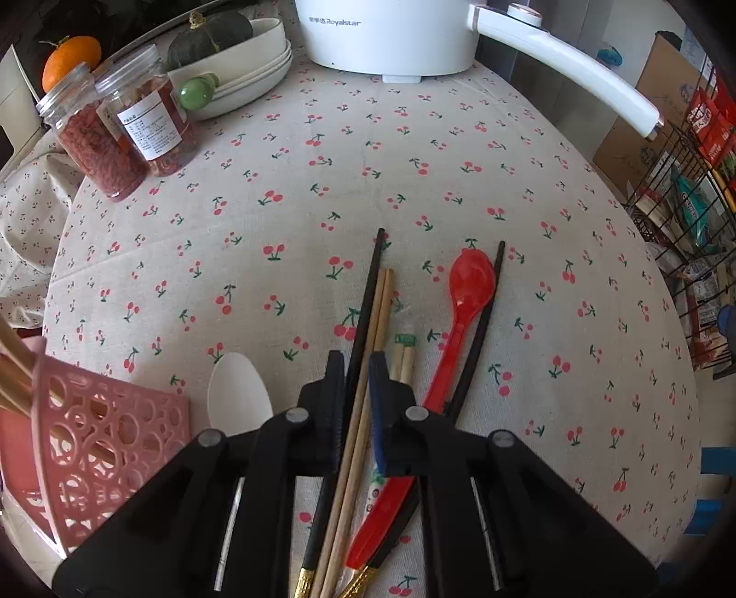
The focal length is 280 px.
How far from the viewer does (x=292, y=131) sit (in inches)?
8.40

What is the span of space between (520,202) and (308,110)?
20.2cm

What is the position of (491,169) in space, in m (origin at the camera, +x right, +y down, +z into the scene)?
(0.106, -0.093, 0.189)

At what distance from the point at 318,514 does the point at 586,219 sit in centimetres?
27.2

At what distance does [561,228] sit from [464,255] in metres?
0.09

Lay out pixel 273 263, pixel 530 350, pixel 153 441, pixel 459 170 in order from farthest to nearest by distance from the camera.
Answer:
pixel 459 170
pixel 273 263
pixel 530 350
pixel 153 441

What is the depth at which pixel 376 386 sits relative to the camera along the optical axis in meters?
0.10

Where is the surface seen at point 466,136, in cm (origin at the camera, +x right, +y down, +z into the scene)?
(9.5, -13.2, 20.6)

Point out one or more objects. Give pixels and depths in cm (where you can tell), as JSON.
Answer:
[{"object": "pink basket", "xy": [106, 436]}, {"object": "cherry-print tabletop", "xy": [460, 193], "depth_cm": 18.0}]

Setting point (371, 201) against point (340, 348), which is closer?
point (340, 348)

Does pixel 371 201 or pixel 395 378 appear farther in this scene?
pixel 371 201

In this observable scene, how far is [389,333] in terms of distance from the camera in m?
0.14

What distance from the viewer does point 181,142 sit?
0.626ft

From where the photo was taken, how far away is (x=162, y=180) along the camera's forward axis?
8.00 inches

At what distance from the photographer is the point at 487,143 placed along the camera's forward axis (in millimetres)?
202

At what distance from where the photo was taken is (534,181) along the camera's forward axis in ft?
0.61

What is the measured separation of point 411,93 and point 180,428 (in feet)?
1.10

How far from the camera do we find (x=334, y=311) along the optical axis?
5.93 inches
